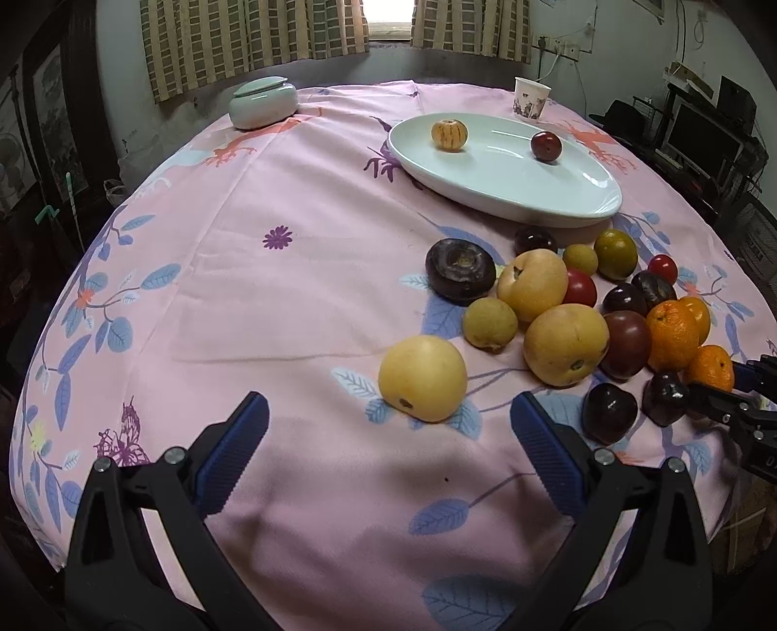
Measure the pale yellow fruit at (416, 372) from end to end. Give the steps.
True span ≈ 3.9 cm
Endpoints: (383, 358), (466, 394)
Apparent span = sqrt((466 - 383)^2 + (394 - 358)^2) = 90 px
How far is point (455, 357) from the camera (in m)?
0.125
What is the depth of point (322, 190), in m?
0.262
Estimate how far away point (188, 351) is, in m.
0.154
